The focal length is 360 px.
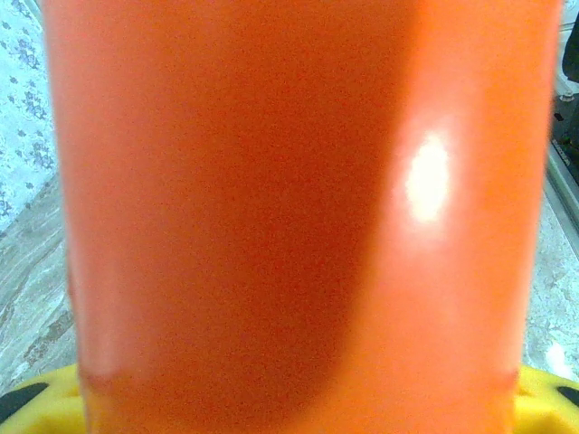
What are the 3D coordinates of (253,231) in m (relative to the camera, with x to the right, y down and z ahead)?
(-0.005, 0.002, 0.045)

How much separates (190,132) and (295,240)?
0.019 metres

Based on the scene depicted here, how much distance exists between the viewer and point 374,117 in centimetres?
4.3

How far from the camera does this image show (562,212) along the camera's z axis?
324 millimetres

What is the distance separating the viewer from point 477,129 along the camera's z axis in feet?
0.152

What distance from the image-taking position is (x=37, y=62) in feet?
2.038

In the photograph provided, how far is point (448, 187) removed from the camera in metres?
0.046

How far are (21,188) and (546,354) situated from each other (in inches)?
28.33

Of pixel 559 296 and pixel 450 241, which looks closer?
pixel 450 241

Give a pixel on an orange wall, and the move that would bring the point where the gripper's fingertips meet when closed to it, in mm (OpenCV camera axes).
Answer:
(272, 208), offset (-4, -36, -48)

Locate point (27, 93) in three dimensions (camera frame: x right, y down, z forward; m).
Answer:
(-0.455, -0.212, 0.600)

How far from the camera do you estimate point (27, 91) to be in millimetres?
600

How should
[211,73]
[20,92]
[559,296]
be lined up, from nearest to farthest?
[211,73]
[559,296]
[20,92]

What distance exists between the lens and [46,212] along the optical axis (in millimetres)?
545

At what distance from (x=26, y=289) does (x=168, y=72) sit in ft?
1.663

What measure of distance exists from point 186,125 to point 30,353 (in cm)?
43.3

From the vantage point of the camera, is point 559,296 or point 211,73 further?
point 559,296

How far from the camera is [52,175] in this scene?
0.627 m
